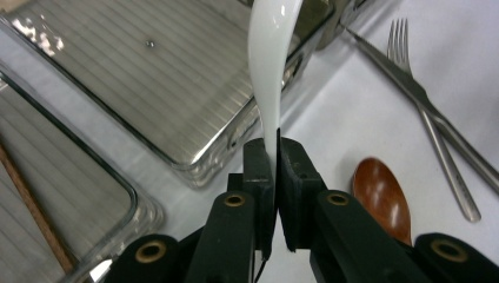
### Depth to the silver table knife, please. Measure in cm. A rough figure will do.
25 centimetres.

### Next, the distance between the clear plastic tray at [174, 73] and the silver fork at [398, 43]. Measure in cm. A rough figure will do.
23 centimetres.

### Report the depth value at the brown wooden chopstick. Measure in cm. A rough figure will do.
17 centimetres.

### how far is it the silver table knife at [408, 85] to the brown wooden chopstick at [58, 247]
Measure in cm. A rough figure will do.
32 centimetres.

